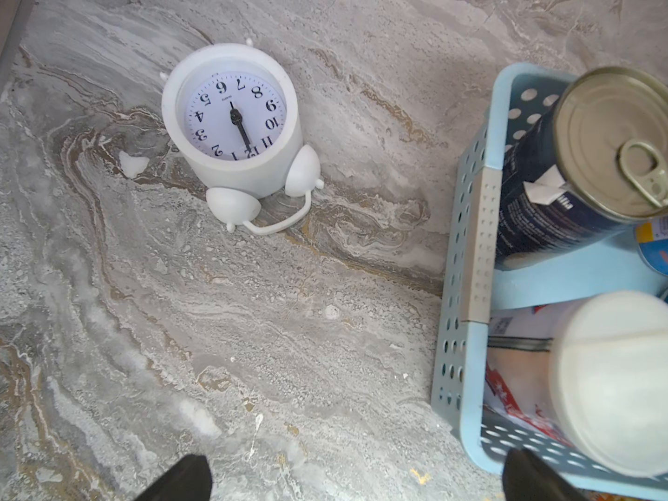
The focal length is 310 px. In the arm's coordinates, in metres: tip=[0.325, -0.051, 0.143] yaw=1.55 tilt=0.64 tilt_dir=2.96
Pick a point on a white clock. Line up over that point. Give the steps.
White clock: at (234, 116)
Where the gripper would land: (335, 390)
Offset right in the picture ≈ -0.070 m
Offset up in the picture ≈ 0.172 m
Picture right, in the arm's axes = (cos(yaw), sin(yaw)) = (cos(1.55), sin(1.55)) = (0.021, 1.000)
Picture up, in the arm's axes = (-sin(yaw), cos(yaw)) = (-1.000, 0.021)
Move = offset right × picture right + offset up × picture up = -0.070 × (0.021, 1.000) + 0.172 × (-1.000, 0.021) = (-0.173, -0.066) m
Target = tip + move = (0.325, -0.051) + (-0.173, -0.066) = (0.152, -0.117) m
Length of the move = √((-0.173)² + (-0.066)²) = 0.185 m
Lined up to begin with (within 0.02 m)? 0.185 ≥ 0.02, so no
